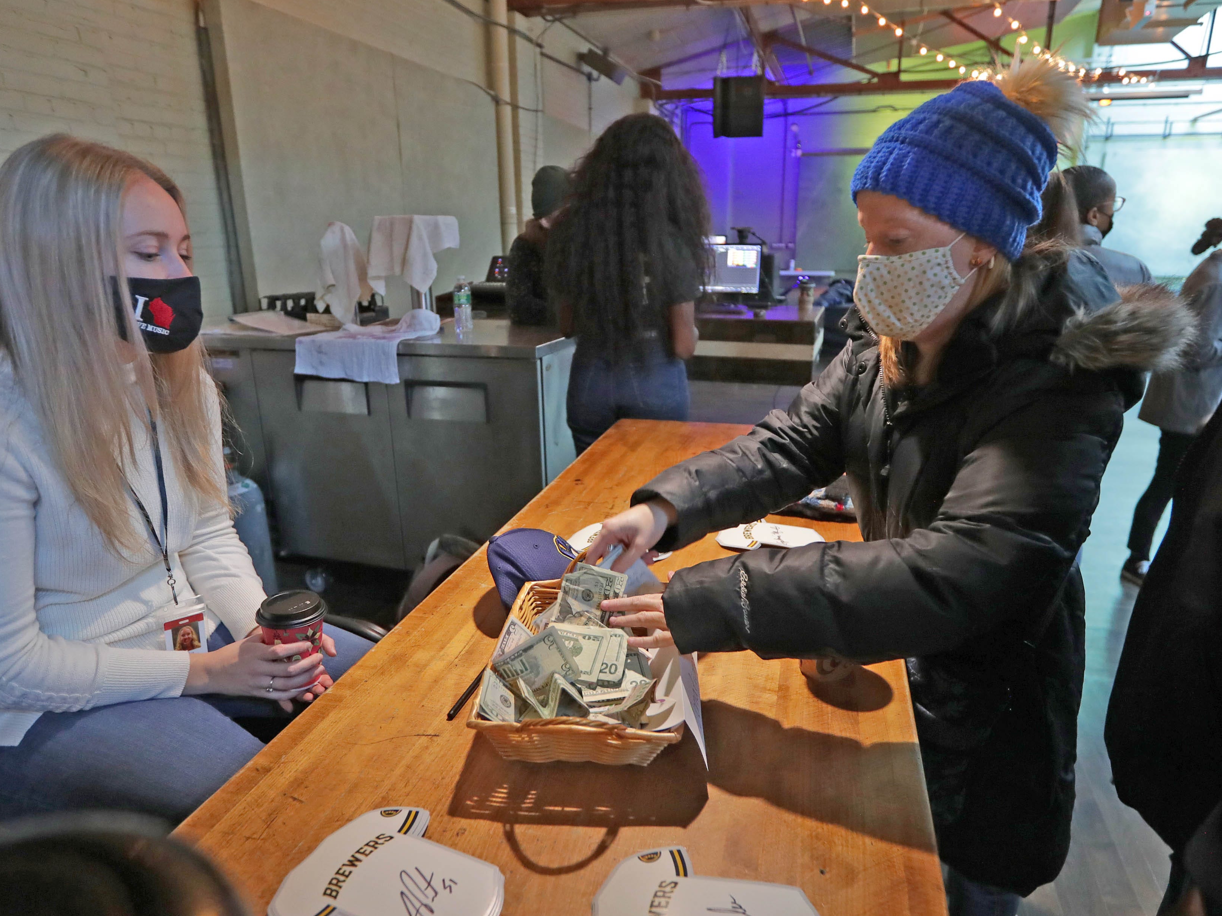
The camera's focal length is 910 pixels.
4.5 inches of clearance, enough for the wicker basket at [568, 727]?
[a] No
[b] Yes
[a]
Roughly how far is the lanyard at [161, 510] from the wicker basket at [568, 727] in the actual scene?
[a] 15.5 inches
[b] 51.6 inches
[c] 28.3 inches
[c]
